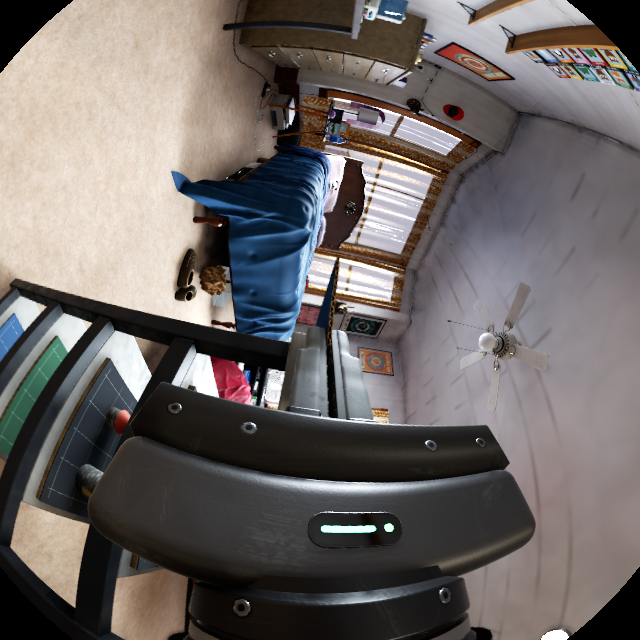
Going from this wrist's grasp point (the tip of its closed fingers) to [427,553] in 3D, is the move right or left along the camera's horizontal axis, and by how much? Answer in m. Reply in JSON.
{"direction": "right", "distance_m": 0.018}

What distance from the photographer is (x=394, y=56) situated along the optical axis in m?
0.817

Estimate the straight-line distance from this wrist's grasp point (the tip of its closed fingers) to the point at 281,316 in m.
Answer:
1.758

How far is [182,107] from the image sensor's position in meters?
0.722

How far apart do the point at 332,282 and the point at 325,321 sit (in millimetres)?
26

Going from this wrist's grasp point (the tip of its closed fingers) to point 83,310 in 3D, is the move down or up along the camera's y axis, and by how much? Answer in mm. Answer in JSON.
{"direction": "up", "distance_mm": 30}

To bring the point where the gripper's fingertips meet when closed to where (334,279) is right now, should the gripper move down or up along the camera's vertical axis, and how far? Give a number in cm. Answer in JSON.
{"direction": "up", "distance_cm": 3.9}

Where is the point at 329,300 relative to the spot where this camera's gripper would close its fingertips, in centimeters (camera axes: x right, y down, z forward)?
(0.3, -2.7, 0.5)

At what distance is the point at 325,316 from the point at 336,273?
0.031m

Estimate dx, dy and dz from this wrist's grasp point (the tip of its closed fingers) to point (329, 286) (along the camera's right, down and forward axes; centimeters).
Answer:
(0.4, -3.8, 2.4)

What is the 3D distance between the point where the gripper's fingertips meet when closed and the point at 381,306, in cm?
418.7

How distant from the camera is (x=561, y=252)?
123.3 cm

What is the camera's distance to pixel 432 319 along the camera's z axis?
3.416m

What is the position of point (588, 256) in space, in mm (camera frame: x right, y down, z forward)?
(1985, -469, 953)

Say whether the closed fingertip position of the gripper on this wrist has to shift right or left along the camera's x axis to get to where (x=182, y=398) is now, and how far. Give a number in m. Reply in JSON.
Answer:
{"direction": "left", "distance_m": 0.041}

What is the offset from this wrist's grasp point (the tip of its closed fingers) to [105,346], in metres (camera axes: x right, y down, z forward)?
(-0.332, 0.027, 0.117)

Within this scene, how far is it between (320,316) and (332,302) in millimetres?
66

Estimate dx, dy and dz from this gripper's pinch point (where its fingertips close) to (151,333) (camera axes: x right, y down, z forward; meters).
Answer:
(-0.242, 0.005, 0.135)

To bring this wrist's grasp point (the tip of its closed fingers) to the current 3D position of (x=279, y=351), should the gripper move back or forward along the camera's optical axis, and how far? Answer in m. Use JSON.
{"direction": "forward", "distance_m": 0.150}

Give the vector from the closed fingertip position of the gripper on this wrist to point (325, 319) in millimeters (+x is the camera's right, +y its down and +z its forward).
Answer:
(1, -14, 9)
